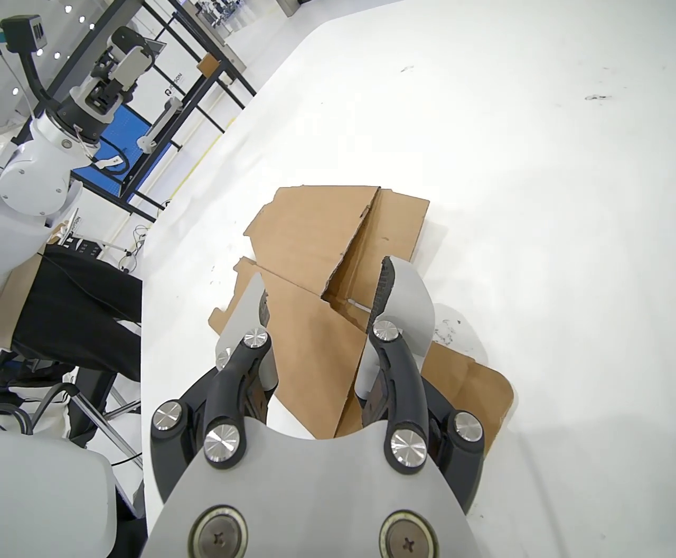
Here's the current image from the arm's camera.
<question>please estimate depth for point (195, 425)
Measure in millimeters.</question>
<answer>71 millimeters.</answer>
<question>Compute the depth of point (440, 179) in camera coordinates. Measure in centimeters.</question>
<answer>16.8 centimeters.</answer>
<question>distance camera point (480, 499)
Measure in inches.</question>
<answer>3.7 inches.</answer>
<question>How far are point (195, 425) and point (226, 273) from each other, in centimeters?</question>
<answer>23.5 centimeters.</answer>
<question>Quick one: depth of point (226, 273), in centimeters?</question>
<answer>29.0 centimeters.</answer>
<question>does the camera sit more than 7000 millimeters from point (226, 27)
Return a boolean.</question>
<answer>False</answer>
